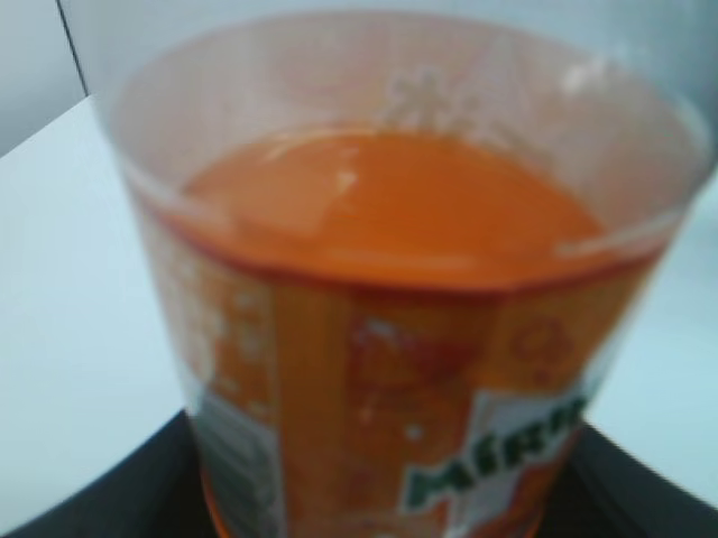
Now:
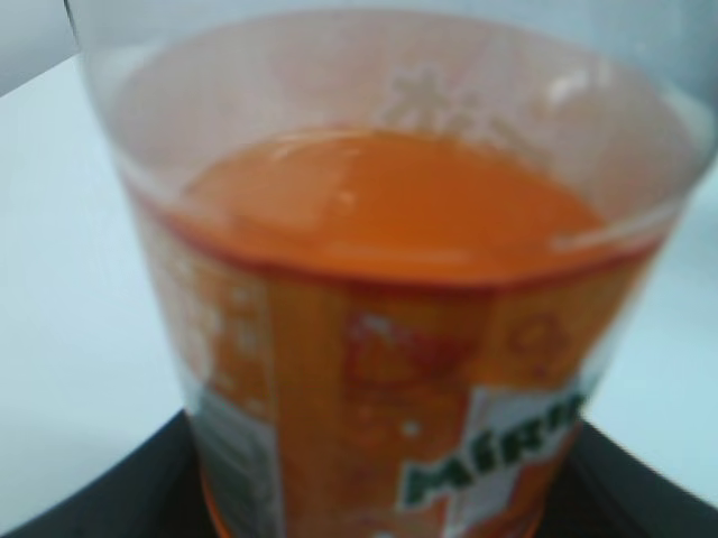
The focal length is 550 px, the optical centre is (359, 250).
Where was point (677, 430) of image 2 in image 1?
[665, 415]
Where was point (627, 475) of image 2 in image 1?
on the gripper
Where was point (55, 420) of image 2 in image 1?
[117, 450]
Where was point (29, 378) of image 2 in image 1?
[87, 414]
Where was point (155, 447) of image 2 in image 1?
on the gripper
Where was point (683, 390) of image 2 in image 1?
[669, 379]
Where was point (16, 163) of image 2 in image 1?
[42, 216]
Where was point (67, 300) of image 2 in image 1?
[111, 341]
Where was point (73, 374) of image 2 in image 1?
[126, 407]
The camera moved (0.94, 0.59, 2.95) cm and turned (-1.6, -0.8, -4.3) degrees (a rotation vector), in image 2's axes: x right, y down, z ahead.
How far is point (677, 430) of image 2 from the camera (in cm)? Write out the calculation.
Same point in image 1: (665, 415)
Lens distortion: small
With the camera's turn undone = (665, 415) rotated by (1.6, 0.8, 4.3) degrees = (660, 422)
Disparity in x = 660 - 677 = -17 px
Pixels from centre = 660 - 359 = 301 px
Depth = (focal length × move right - pixels from centre × move ahead) / disparity = (550 × 0.94 - 301 × 2.95) / (-17) = (517 - 887.95) / (-17) = -370.95 / (-17) = 21.8 cm
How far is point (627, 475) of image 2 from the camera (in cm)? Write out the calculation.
Same point in image 1: it moves with the camera, so can't triangulate
Depth by eye ≈ 8.0 cm
